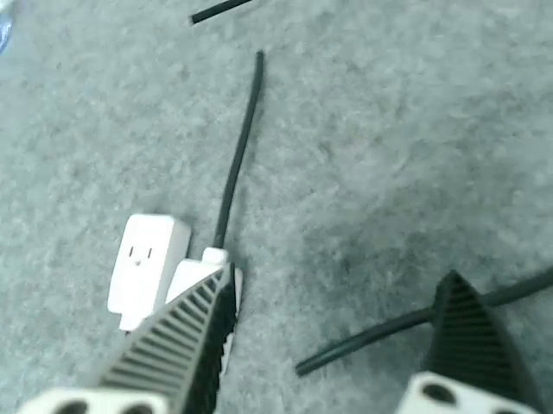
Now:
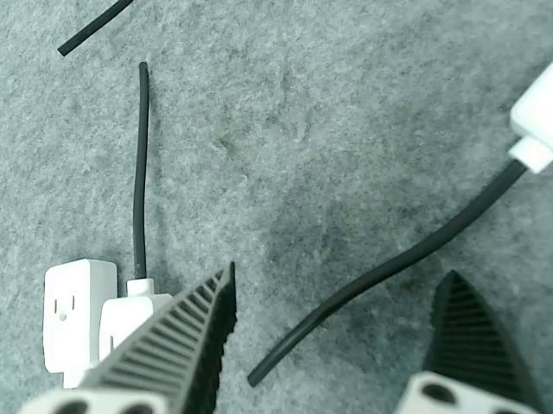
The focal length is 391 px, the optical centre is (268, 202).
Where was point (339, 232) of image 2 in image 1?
[415, 260]
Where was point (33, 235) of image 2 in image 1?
[114, 179]
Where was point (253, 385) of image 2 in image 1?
[299, 375]
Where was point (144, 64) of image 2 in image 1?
[262, 53]
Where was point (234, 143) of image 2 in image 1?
[333, 151]
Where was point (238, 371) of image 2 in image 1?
[286, 359]
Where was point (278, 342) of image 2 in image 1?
[334, 344]
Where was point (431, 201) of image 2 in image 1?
[511, 258]
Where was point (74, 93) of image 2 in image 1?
[185, 60]
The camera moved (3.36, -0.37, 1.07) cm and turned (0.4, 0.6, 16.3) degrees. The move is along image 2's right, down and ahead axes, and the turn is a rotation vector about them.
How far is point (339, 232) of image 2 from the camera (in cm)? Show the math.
In image 1: (415, 260)
Lens distortion: small
With the camera's turn undone = (415, 260) rotated by (-0.4, -0.6, -16.3) degrees = (421, 220)
Disparity in x = 421 − 339 = 82 px
Pixels from centre = 421 − 268 = 153 px
Depth = (focal length × move right − pixels from centre × move ahead) ÷ disparity = (391 × 3.36 − 153 × 1.07) ÷ 82 = (1313.76 − 163.71) ÷ 82 = 1150.05 ÷ 82 = 14.0 cm
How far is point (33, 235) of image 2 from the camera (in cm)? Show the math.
In image 1: (114, 179)
Lens distortion: small
With the camera's turn undone = (114, 179) rotated by (-0.4, -0.6, -16.3) degrees = (109, 227)
Disparity in x = 109 − 33 = 76 px
Pixels from centre = 109 − 268 = -159 px
Depth = (focal length × move right − pixels from centre × move ahead) ÷ disparity = (391 × 3.36 − (-159) × 1.07) ÷ 76 = (1313.76 − (-170.13)) ÷ 76 = 1483.89 ÷ 76 = 19.5 cm
